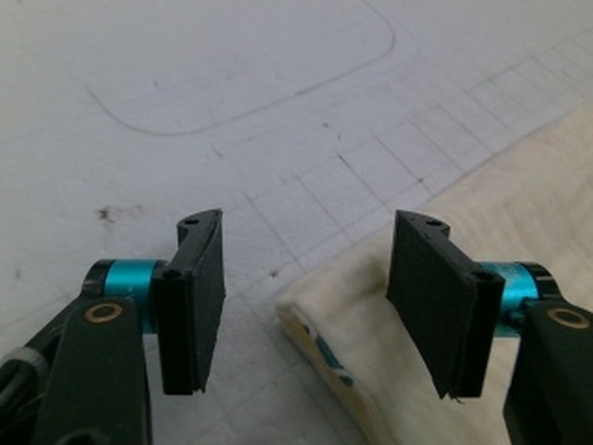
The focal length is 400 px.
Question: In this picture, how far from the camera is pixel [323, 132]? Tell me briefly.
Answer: About 151 millimeters.

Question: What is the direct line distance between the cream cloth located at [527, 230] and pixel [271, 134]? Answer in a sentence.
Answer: It comes to 95 millimeters.

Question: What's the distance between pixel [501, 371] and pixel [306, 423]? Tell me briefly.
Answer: Roughly 47 millimeters in a straight line.

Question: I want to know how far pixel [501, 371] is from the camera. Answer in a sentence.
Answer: It's roughly 97 millimeters from the lens.

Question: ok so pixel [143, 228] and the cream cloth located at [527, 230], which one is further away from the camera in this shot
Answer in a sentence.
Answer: The cream cloth located at [527, 230] is further.

